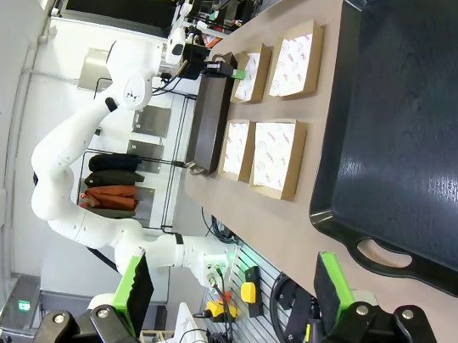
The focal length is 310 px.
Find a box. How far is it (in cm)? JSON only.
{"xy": [274, 147], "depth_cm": 59.8}
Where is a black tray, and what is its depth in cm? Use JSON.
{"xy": [406, 180], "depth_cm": 32.6}
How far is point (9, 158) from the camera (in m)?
3.065
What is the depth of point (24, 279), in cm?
346.2
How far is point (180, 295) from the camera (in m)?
3.691
